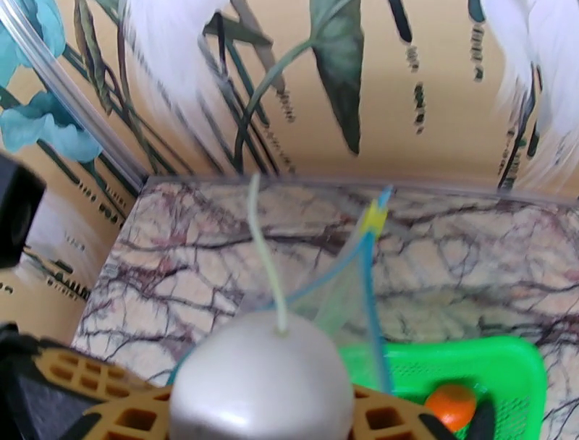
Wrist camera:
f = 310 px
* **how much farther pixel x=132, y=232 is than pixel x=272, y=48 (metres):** 0.233
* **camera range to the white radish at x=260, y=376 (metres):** 0.059
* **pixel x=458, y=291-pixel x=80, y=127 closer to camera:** pixel x=458, y=291
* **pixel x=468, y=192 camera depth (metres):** 0.355
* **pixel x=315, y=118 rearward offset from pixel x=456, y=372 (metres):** 0.183
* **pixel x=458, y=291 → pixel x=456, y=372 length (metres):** 0.113
